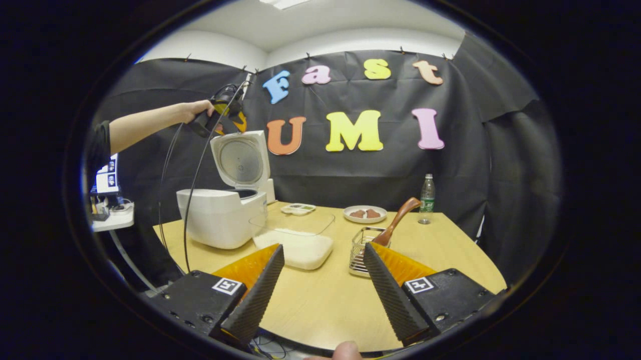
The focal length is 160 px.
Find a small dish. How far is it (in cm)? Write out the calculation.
Location: (297, 208)
Endpoints: (281, 209), (315, 209)
Size in the image = 315 - 281 = 34 px
Real size ≈ 18.6 cm
Depth = focal length · real size / size in the image = 160 · 18.6 / 34 = 87.5 cm
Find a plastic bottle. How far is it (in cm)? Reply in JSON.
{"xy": [426, 196], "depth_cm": 56.0}
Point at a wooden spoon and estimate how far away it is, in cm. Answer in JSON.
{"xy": [398, 218], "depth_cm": 32.4}
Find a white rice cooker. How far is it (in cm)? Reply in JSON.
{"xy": [220, 217], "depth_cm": 33.2}
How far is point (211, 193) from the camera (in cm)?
33.6
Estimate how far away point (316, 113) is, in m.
1.03
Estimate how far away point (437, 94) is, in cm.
70.5
